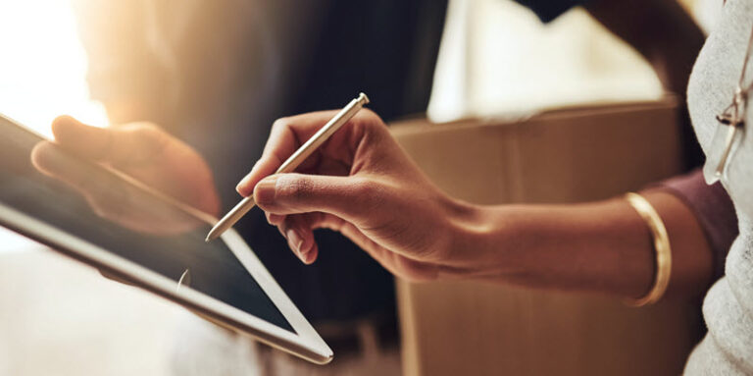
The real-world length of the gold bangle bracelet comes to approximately 6.6 cm.
